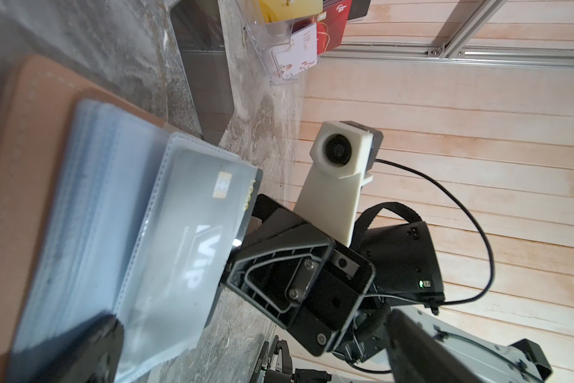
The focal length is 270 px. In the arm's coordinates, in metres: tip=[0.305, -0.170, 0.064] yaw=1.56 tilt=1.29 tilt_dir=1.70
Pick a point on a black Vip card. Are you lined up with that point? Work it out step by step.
Black Vip card: at (203, 241)
Going straight down, the gripper lands at: (152, 304)
Offset right in the image ≈ 0.024 m
Offset up in the image ≈ 0.013 m
Image right, in the arm's axes = (cos(yaw), sin(yaw)) = (cos(1.56), sin(1.56)) = (0.011, 1.000)
Image up, in the arm's axes = (-sin(yaw), cos(yaw)) = (-1.000, 0.011)
Move = offset right × image right + offset up × image up = 0.024 × (0.011, 1.000) + 0.013 × (-1.000, 0.011) = (-0.013, 0.024) m
New position = tip + move = (0.305, -0.170) + (-0.013, 0.024) = (0.292, -0.146) m
Distance to move = √((-0.013)² + 0.024²) = 0.027 m
Lined up (within 0.02 m)? 0.027 ≥ 0.02, so no
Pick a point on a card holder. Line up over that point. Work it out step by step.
Card holder: at (12, 181)
Going straight down, the gripper lands at: (152, 304)
Offset right in the image ≈ -0.032 m
Offset up in the image ≈ 0.059 m
Image right, in the arm's axes = (cos(yaw), sin(yaw)) = (cos(1.56), sin(1.56)) = (0.011, 1.000)
Image up, in the arm's axes = (-sin(yaw), cos(yaw)) = (-1.000, 0.011)
Move = offset right × image right + offset up × image up = -0.032 × (0.011, 1.000) + 0.059 × (-1.000, 0.011) = (-0.059, -0.031) m
New position = tip + move = (0.305, -0.170) + (-0.059, -0.031) = (0.246, -0.201) m
Distance to move = √((-0.059)² + (-0.031)²) = 0.067 m
Lined up to begin with (within 0.02 m)? 0.067 ≥ 0.02, so no
